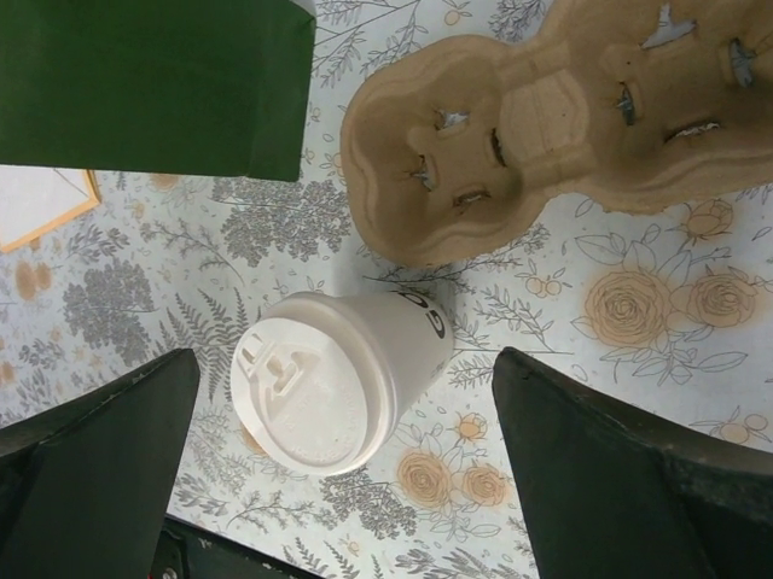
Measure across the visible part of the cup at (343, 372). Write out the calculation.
True size ~ 7.7 cm
Opposite edges: (267, 311), (399, 418)
Size in pixels = sqrt((399 - 267)**2 + (418 - 311)**2) = 170 px
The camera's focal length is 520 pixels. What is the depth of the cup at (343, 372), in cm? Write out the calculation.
Depth = focal length * true size / size in pixels = 520 * 7.7 / 170 = 23.6 cm
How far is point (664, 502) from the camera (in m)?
0.069
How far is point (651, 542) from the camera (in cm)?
7.3
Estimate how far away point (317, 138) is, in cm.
35.9
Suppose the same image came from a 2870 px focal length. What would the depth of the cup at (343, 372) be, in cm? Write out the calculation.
Depth = focal length * true size / size in pixels = 2870 * 7.7 / 170 = 130.0 cm
